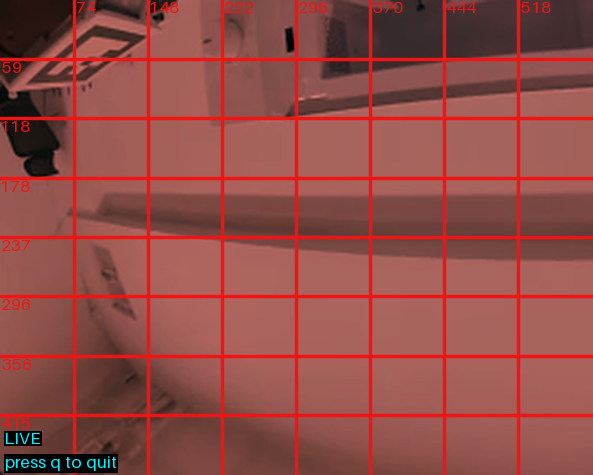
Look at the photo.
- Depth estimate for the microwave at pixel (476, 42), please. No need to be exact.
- about 39 cm
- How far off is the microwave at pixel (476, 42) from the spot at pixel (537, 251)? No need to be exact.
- about 69 cm
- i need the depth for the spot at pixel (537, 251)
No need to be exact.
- about 79 cm
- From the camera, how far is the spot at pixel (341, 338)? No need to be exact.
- about 133 cm
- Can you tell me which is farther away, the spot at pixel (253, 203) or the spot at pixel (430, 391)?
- the spot at pixel (253, 203)
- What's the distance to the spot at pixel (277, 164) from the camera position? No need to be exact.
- about 137 cm
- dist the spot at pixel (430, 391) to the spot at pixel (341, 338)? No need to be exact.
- about 40 cm
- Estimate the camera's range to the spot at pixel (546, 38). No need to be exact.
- about 32 cm
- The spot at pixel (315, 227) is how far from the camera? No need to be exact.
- about 138 cm
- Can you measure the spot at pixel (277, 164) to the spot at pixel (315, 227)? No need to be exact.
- about 30 cm
